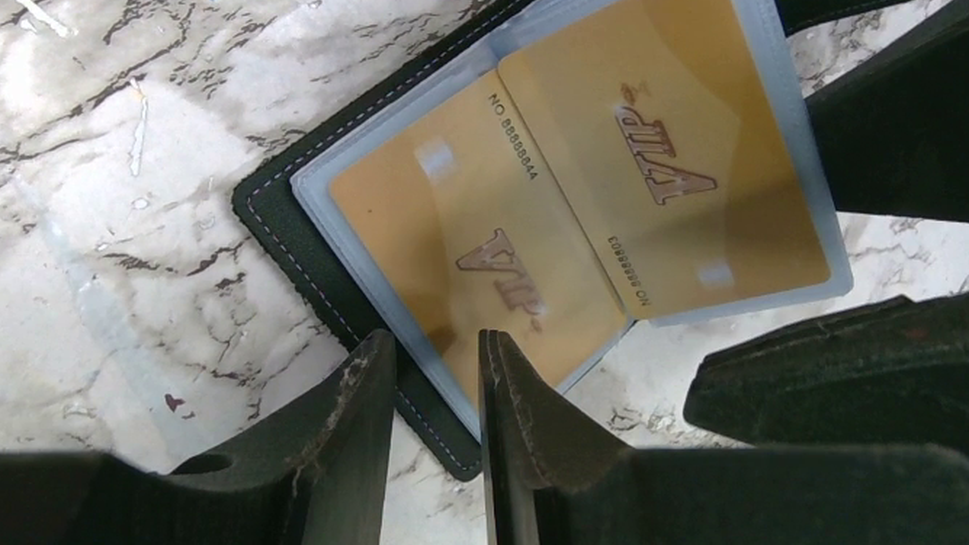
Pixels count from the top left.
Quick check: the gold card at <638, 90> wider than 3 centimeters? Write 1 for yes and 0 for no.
1
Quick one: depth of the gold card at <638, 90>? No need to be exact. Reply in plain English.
The distance between the camera and the gold card at <638, 90> comes out to 15 centimeters.
